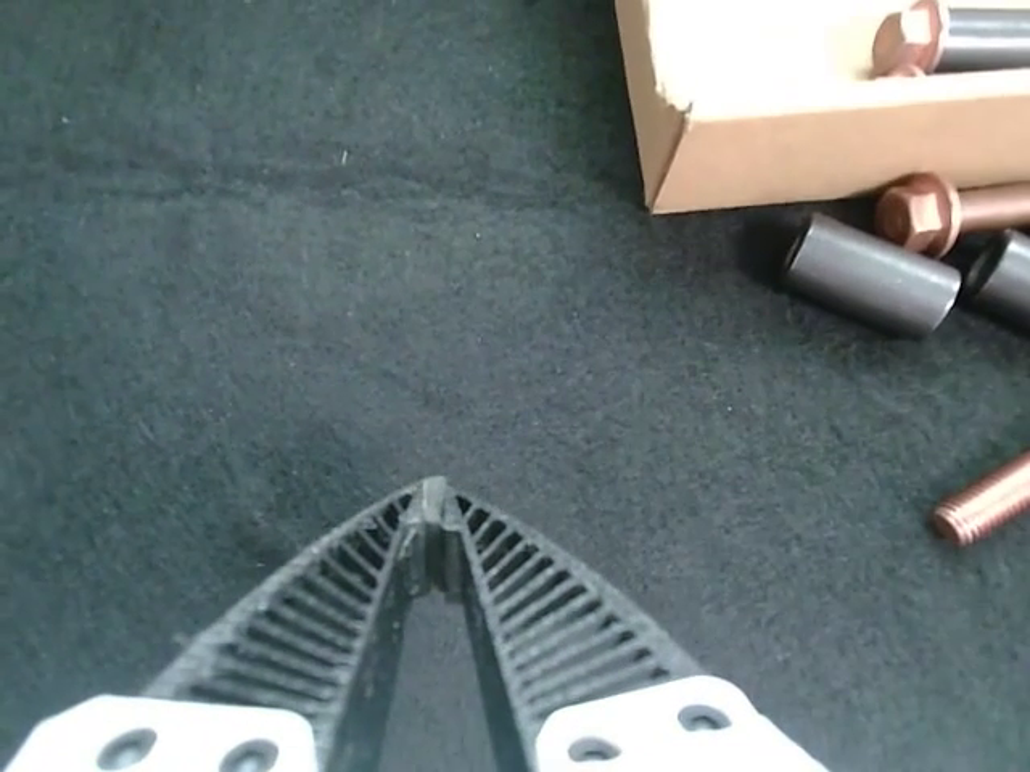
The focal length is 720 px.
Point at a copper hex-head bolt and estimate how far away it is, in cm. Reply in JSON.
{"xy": [910, 36], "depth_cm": 23.1}
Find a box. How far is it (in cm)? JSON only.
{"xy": [760, 108], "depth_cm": 20.0}
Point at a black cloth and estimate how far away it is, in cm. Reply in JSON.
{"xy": [333, 253], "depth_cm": 24.3}
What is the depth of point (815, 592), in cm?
20.1
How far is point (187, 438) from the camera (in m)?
0.22
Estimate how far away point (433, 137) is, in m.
0.26
